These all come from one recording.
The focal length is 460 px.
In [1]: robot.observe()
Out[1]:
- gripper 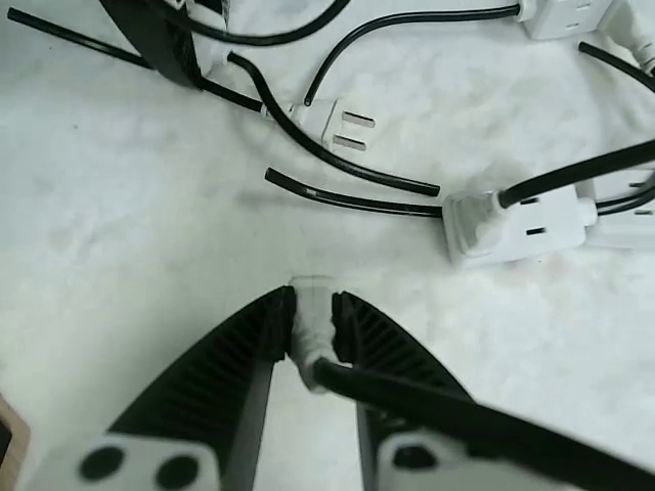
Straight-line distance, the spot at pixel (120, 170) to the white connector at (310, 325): 144 millimeters.
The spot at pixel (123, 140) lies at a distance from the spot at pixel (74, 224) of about 46 millimeters.
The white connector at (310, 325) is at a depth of 122 millimeters.
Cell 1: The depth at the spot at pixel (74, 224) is 206 millimeters.
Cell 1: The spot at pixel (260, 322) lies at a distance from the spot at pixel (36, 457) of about 123 millimeters.
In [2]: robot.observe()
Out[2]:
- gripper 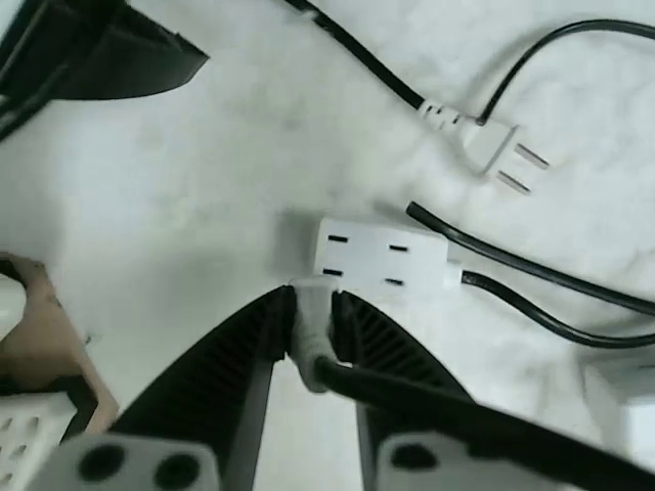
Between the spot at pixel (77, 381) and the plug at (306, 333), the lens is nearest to the plug at (306, 333).
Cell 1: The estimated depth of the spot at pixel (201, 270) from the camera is 198 millimeters.
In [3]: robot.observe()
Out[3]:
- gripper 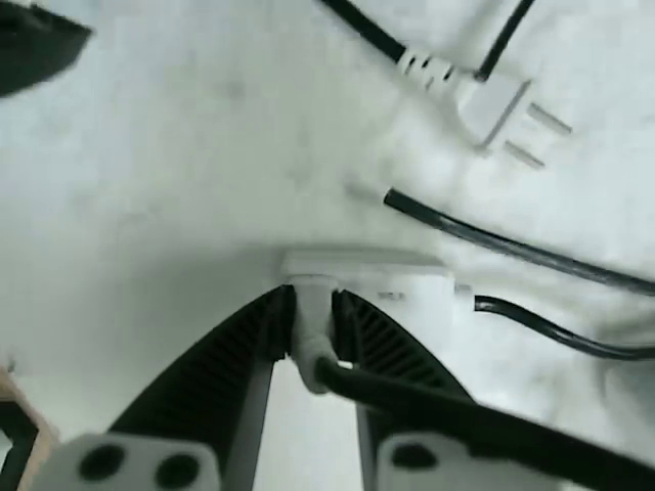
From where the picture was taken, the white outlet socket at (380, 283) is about 133 millimeters away.
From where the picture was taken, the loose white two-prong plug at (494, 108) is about 138 millimeters away.
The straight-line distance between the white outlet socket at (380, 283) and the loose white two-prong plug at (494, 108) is 63 millimeters.
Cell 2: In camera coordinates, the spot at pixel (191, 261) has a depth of 178 millimeters.
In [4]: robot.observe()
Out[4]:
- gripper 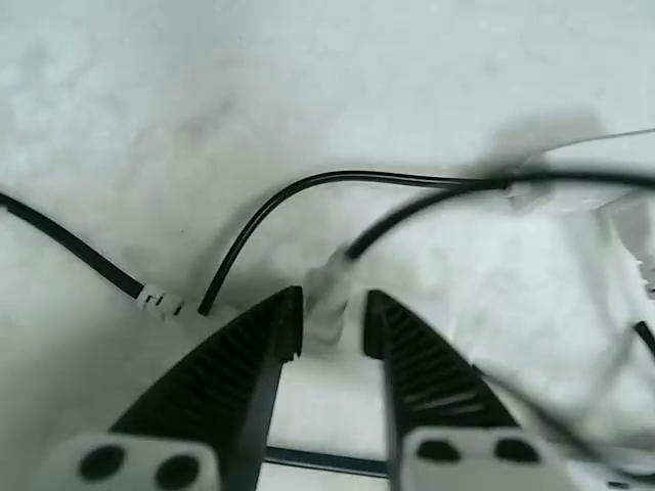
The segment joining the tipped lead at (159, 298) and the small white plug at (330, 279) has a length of 60 millimeters.
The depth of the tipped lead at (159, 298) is 159 millimeters.
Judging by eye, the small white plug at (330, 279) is 168 millimeters from the camera.
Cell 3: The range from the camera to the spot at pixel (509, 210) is 143 millimeters.
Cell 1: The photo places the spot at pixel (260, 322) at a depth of 119 millimeters.
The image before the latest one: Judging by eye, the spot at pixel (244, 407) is 89 millimeters from the camera.
